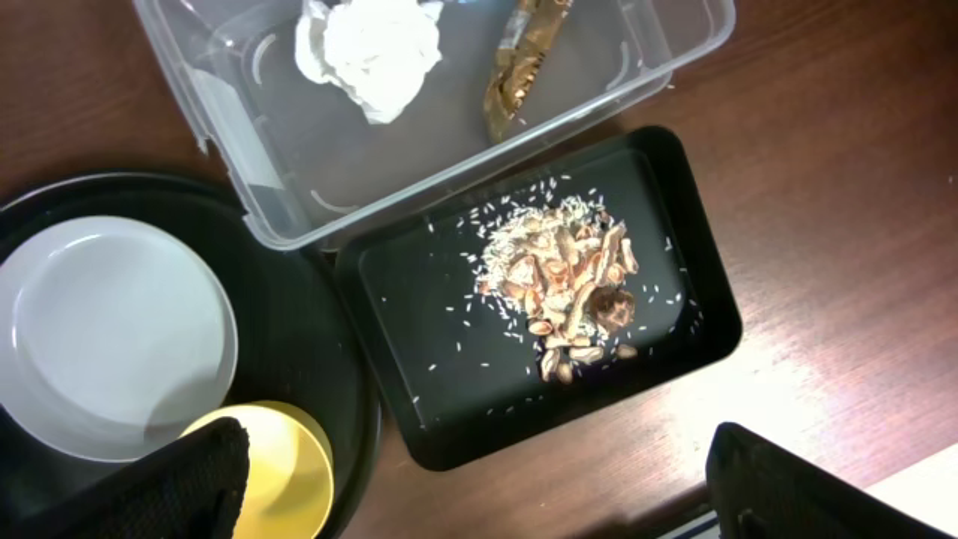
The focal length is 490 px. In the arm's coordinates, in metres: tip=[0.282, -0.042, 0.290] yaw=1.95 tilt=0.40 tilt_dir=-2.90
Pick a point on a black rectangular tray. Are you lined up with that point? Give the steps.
Black rectangular tray: pixel (473, 403)
Going straight down, the gripper lands at: (456, 299)
Gap right in the image ≈ 0.014 m
Gap up in the image ≈ -0.086 m
Image right, in the arm's axes = (cos(yaw), sin(yaw)) = (cos(1.95), sin(1.95)) = (-0.370, 0.929)
Image up, in the arm's axes = (-sin(yaw), cos(yaw)) = (-0.929, -0.370)
Move = gap right × image right + gap up × image up = 0.014 × (-0.370, 0.929) + (-0.086) × (-0.929, -0.370) = (0.075, 0.045) m
New position = tip + move = (0.282, -0.042) + (0.075, 0.045) = (0.357, 0.003) m
Distance to move = √(0.075² + 0.045²) = 0.087 m
Lined up (within 0.02 m)? 0.087 ≥ 0.02, so no
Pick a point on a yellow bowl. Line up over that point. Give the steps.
Yellow bowl: pixel (288, 500)
Going straight down, the gripper lands at: (456, 299)
Gap right in the image ≈ -0.135 m
Gap up in the image ≈ -0.161 m
Image right, in the arm's axes = (cos(yaw), sin(yaw)) = (cos(1.95), sin(1.95)) = (-0.370, 0.929)
Image up, in the arm's axes = (-sin(yaw), cos(yaw)) = (-0.929, -0.370)
Move = gap right × image right + gap up × image up = -0.135 × (-0.370, 0.929) + (-0.161) × (-0.929, -0.370) = (0.200, -0.066) m
New position = tip + move = (0.282, -0.042) + (0.200, -0.066) = (0.482, -0.108) m
Distance to move = √(0.200² + (-0.066)²) = 0.211 m
Lined up before moving (within 0.02 m)? 0.211 ≥ 0.02, so no
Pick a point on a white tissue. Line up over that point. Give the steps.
White tissue: pixel (367, 42)
Going straight down, the gripper lands at: (456, 299)
Gap right in the image ≈ -0.059 m
Gap up in the image ≈ 0.173 m
Image right, in the arm's axes = (cos(yaw), sin(yaw)) = (cos(1.95), sin(1.95)) = (-0.370, 0.929)
Image up, in the arm's axes = (-sin(yaw), cos(yaw)) = (-0.929, -0.370)
Move = gap right × image right + gap up × image up = -0.059 × (-0.370, 0.929) + 0.173 × (-0.929, -0.370) = (-0.139, -0.119) m
New position = tip + move = (0.282, -0.042) + (-0.139, -0.119) = (0.143, -0.161) m
Distance to move = √((-0.139)² + (-0.119)²) = 0.183 m
Lined up before moving (within 0.02 m)? 0.183 ≥ 0.02, so no
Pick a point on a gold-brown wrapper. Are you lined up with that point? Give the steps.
Gold-brown wrapper: pixel (506, 95)
Going straight down, the gripper lands at: (456, 299)
Gap right in the image ≈ 0.036 m
Gap up in the image ≈ 0.153 m
Image right, in the arm's axes = (cos(yaw), sin(yaw)) = (cos(1.95), sin(1.95)) = (-0.370, 0.929)
Image up, in the arm's axes = (-sin(yaw), cos(yaw)) = (-0.929, -0.370)
Move = gap right × image right + gap up × image up = 0.036 × (-0.370, 0.929) + 0.153 × (-0.929, -0.370) = (-0.155, -0.023) m
New position = tip + move = (0.282, -0.042) + (-0.155, -0.023) = (0.127, -0.065) m
Distance to move = √((-0.155)² + (-0.023)²) = 0.157 m
Lined up (within 0.02 m)? 0.157 ≥ 0.02, so no
